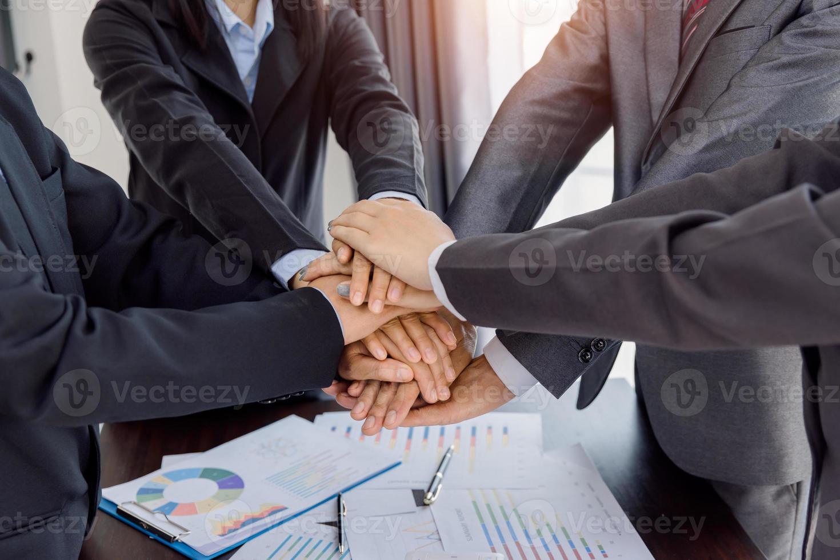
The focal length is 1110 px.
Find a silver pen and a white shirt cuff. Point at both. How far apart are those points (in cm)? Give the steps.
Silver pen: at (439, 478), depth ≈ 142.1 cm
White shirt cuff: at (438, 281), depth ≈ 134.7 cm
Offset in the image plane ≈ 25.2 cm
Depth offset = 142.1 − 134.7 = 7.4 cm
Distance = √(offset in the image plane² + depth offset²) = √(25.2² + 7.4²) = 26.3 cm
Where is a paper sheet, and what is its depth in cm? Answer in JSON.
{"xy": [471, 459], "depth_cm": 148.4}
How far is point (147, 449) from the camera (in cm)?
152.5
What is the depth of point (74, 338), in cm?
120.6
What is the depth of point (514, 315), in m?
1.252
